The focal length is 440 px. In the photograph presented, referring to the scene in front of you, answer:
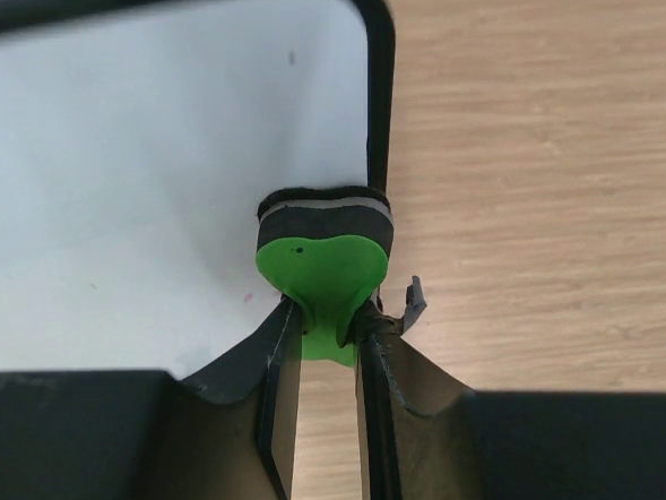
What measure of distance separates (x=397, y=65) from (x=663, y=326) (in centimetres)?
24.0

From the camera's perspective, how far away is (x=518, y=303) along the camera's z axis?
0.909 feet

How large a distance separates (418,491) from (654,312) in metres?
0.295

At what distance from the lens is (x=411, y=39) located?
0.284 meters

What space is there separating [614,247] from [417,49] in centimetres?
18.0

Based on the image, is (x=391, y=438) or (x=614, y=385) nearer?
(x=391, y=438)

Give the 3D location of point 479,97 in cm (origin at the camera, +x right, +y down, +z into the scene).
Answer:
(9.4, -9.8, 28.4)

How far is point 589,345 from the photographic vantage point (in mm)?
278

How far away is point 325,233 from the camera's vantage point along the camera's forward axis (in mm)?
115

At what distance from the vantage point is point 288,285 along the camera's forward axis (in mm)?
125

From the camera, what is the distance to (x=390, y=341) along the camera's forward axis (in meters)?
0.103

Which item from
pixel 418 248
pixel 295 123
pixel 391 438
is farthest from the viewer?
pixel 418 248

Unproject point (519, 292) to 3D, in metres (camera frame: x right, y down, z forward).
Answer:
(0.118, 0.027, 0.278)

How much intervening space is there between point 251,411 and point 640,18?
1.175ft

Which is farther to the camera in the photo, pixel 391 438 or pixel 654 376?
pixel 654 376

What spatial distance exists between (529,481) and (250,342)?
0.260 feet

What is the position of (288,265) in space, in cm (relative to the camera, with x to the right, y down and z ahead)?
(-1.2, 0.4, 12.0)

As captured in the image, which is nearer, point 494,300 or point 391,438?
point 391,438

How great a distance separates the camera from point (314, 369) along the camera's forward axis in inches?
10.64

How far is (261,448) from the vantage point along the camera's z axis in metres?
0.078

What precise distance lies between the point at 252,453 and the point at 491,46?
0.967ft

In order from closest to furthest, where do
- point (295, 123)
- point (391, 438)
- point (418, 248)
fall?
point (391, 438) < point (295, 123) < point (418, 248)

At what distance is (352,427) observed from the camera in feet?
0.883
